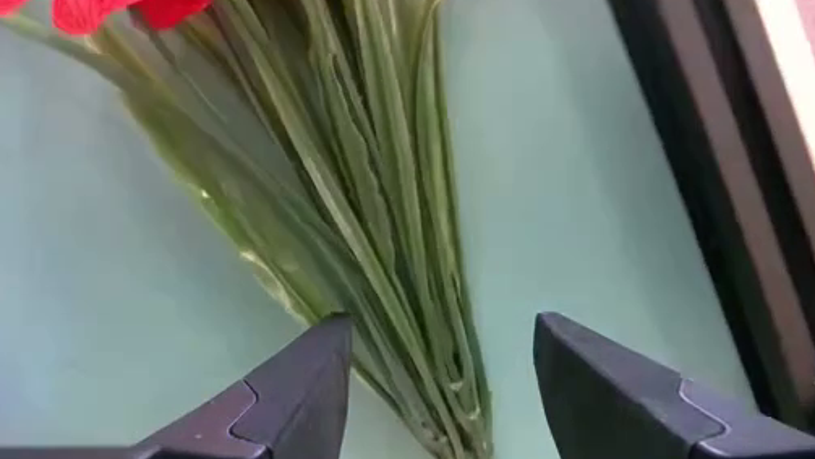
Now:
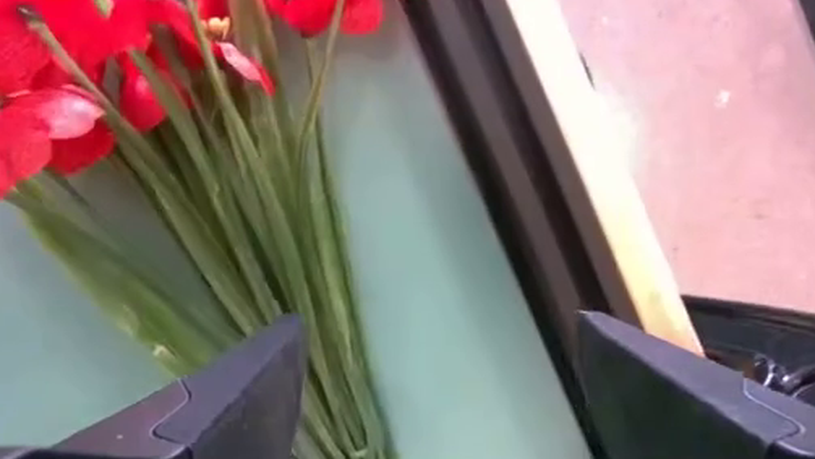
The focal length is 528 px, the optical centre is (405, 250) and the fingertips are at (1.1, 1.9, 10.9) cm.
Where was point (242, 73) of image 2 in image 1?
out of view
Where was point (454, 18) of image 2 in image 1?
out of view
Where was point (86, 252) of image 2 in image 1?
[189, 143]
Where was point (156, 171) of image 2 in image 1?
[258, 41]
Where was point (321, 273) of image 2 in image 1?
[429, 181]
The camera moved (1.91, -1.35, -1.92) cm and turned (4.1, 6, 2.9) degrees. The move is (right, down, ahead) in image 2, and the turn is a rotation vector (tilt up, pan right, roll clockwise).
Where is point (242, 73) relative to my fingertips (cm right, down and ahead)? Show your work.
Same point in image 1: out of view, so can't triangulate
Depth: about 11.0 cm
Right of the camera = (x - centre x) * depth / focal length = (242 - 405) * 11.0 / 528 = -3.4 cm
Down from the camera = (y - centre y) * depth / focal length = (73 - 250) * 11.0 / 528 = -3.7 cm
Offset = (right, down, depth) - fingertips = (-3.4, -3.7, 11.0) - (1.1, 1.9, 10.9) = (-4.5, -5.6, 0.1) cm
Between the fingers? no
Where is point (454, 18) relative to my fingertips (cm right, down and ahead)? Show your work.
Same point in image 1: out of view, so can't triangulate
Depth: about 13.6 cm
Right of the camera = (x - centre x) * depth / focal length = (454 - 405) * 13.6 / 528 = 1.3 cm
Down from the camera = (y - centre y) * depth / focal length = (18 - 250) * 13.6 / 528 = -6.0 cm
Offset = (right, down, depth) - fingertips = (1.3, -6.0, 13.6) - (1.1, 1.9, 10.9) = (0.2, -7.9, 2.7) cm
Between the fingers? no
